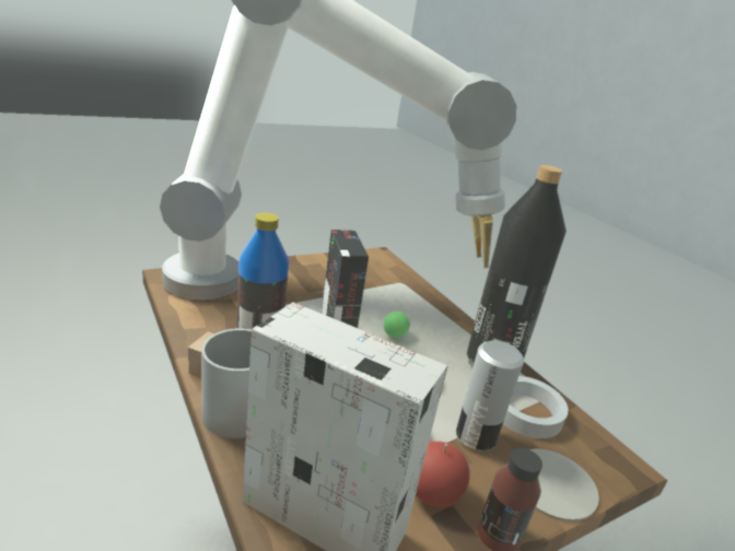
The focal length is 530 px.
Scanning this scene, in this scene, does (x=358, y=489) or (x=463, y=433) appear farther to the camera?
(x=463, y=433)

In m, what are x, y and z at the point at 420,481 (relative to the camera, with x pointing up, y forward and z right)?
(-0.213, 0.544, 0.055)

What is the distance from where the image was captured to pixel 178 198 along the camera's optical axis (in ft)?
2.625

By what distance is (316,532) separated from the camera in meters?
0.503

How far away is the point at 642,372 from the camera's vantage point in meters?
2.106

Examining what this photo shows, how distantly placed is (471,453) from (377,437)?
10.56 inches

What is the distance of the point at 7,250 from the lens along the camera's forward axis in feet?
7.442

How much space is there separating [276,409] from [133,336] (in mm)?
1577

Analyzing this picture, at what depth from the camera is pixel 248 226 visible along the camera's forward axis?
285.2 centimetres

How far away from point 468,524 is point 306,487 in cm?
18.8

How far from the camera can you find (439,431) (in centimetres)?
67.2

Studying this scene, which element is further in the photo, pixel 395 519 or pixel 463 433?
pixel 463 433

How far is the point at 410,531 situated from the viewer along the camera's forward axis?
53.6cm

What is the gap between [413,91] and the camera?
75.5 centimetres

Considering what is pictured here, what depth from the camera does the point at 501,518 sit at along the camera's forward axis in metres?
0.510

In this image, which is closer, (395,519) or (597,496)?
(395,519)

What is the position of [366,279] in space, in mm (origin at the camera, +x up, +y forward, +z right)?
(-7, 1023, -1)

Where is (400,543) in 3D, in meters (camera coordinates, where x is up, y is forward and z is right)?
(-0.265, 0.523, 0.033)

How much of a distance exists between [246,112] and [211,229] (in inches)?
7.27

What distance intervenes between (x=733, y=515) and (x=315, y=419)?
63.68 inches

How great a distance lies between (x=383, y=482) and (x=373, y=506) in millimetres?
32
